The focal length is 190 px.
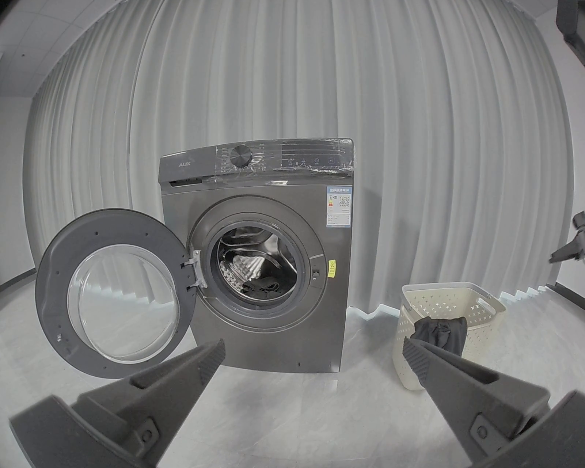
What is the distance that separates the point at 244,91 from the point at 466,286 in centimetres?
146.1

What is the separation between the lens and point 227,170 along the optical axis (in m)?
0.501

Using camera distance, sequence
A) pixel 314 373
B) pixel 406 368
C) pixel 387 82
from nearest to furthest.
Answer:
pixel 406 368 → pixel 314 373 → pixel 387 82

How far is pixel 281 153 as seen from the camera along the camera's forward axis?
48.3 centimetres

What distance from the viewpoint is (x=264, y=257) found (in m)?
0.876

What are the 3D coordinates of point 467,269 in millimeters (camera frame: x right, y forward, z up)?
(1051, 852, -201)

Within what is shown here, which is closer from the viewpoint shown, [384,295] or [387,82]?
[387,82]

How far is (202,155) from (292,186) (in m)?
0.282

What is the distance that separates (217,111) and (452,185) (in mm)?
1283

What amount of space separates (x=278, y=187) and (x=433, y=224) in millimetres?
881

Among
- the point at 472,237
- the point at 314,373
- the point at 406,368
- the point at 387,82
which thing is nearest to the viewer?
the point at 406,368

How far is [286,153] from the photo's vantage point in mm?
482

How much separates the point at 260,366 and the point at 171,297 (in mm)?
475

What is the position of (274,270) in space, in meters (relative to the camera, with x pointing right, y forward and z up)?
(-0.087, 0.874, -0.169)

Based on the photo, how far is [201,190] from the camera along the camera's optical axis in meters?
0.530

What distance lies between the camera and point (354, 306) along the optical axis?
107.2cm

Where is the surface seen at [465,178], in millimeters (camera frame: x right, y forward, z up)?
(936, 774, 324)

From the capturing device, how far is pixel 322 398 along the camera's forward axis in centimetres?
54.1

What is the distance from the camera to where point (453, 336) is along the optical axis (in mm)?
374

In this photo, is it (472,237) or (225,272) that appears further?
(472,237)

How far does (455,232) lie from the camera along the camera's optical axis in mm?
830

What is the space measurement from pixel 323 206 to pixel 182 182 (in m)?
0.428

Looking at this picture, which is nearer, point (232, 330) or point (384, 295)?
point (232, 330)
